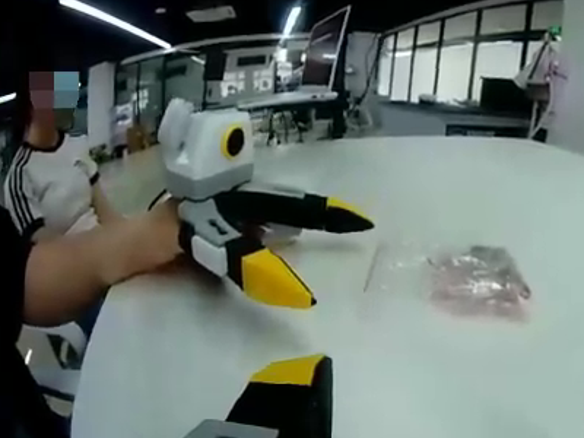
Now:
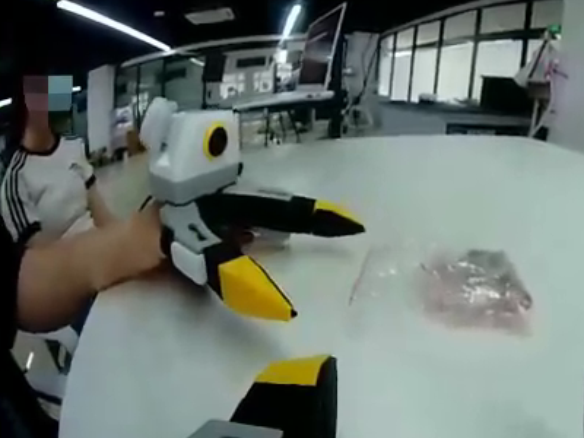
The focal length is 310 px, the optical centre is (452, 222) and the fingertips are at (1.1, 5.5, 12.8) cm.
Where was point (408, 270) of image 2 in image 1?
[415, 264]
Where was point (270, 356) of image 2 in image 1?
[286, 346]
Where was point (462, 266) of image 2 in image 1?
[466, 260]
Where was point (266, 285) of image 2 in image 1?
[287, 275]
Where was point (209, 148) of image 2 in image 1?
[227, 147]
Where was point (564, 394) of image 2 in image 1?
[564, 390]
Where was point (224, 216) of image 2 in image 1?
[238, 213]
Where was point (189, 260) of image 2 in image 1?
[210, 253]
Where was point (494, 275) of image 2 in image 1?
[495, 268]
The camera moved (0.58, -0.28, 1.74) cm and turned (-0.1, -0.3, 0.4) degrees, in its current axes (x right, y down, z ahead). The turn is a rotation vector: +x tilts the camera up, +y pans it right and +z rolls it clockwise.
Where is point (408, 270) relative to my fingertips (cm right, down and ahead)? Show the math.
In image 1: (415, 264)
Lens distortion: small
Corrected for the turn = (415, 264) rotated by (0.1, 0.3, -0.4) degrees = (417, 264)
Shift in x = 417 - 408 = 9 px, too small to triangulate
Depth by eye ≈ 25.5 cm
Right of the camera = (x - centre x) × depth / focal length = (408 - 452) × 25.5 / 310 = -3.6 cm
Down from the camera = (y - centre y) × depth / focal length = (270 - 222) × 25.5 / 310 = 3.9 cm
From the fingertips = (right, down, depth) - fingertips = (-3.6, 3.9, 25.5) - (1.1, 5.5, 12.8) = (-4.7, -1.6, 12.7) cm
Would closing now pinch that exact spot? no
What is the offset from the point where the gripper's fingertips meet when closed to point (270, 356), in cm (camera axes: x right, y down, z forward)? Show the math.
In image 1: (286, 346)
Lens distortion: too large to triangulate
Depth by eye ≈ 14.8 cm
Right of the camera ≈ -10.8 cm
Down from the camera ≈ 8.0 cm
From the fingertips = (right, down, depth) - fingertips = (-10.8, 8.0, 14.8) - (1.1, 5.5, 12.8) = (-11.9, 2.5, 2.0) cm
Would closing now pinch that exact spot? no
